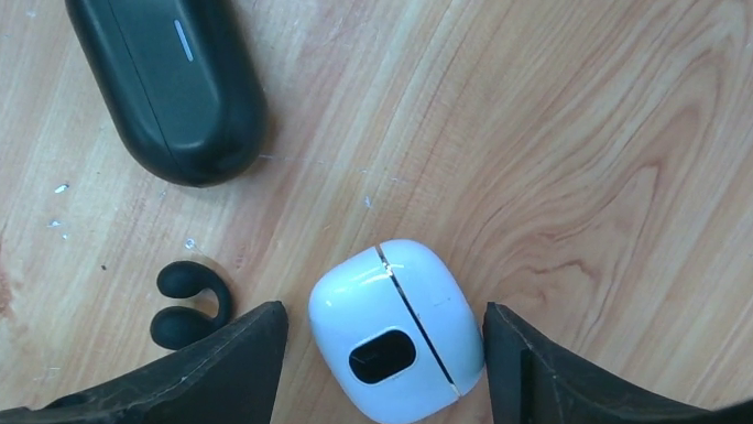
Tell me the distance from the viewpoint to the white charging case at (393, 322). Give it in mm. 130 millimeters.
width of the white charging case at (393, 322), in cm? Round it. 4 centimeters
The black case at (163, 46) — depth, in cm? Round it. Its depth is about 11 centimeters.
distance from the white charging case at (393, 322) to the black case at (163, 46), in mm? Somewhere around 90 millimeters.
